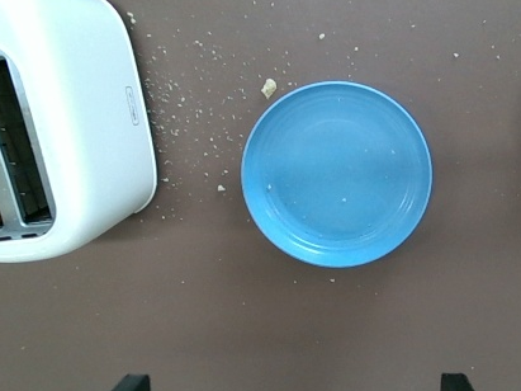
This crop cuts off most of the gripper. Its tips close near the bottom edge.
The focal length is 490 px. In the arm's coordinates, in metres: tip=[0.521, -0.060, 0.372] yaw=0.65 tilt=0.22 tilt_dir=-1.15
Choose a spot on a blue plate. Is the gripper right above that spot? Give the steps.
Blue plate: pixel (337, 161)
Going straight down, the gripper lands at: (336, 152)
Error right in the image ≈ 0.001 m
Error up in the image ≈ -0.011 m
Image right, in the arm's axes = (cos(yaw), sin(yaw)) = (cos(0.65), sin(0.65)) = (0.796, 0.605)
Image up, in the arm's axes = (-sin(yaw), cos(yaw)) = (-0.605, 0.796)
Move = error right × image right + error up × image up = 0.001 × (0.796, 0.605) + (-0.011) × (-0.605, 0.796) = (0.007, -0.008) m
Target = tip + move = (0.521, -0.060) + (0.007, -0.008) = (0.528, -0.068) m
Distance to move = √(0.007² + (-0.008)²) = 0.011 m
Lined up (within 0.02 m)? 0.011 < 0.02, so yes
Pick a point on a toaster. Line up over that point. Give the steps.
Toaster: pixel (36, 52)
Going straight down, the gripper lands at: (336, 152)
Error right in the image ≈ -0.213 m
Error up in the image ≈ 0.108 m
Image right, in the arm's axes = (cos(yaw), sin(yaw)) = (cos(0.65), sin(0.65)) = (0.796, 0.605)
Image up, in the arm's axes = (-sin(yaw), cos(yaw)) = (-0.605, 0.796)
Move = error right × image right + error up × image up = -0.213 × (0.796, 0.605) + 0.108 × (-0.605, 0.796) = (-0.235, -0.043) m
Target = tip + move = (0.521, -0.060) + (-0.235, -0.043) = (0.286, -0.103) m
Distance to move = √((-0.235)² + (-0.043)²) = 0.239 m
Lined up before moving (within 0.02 m)? 0.239 ≥ 0.02, so no
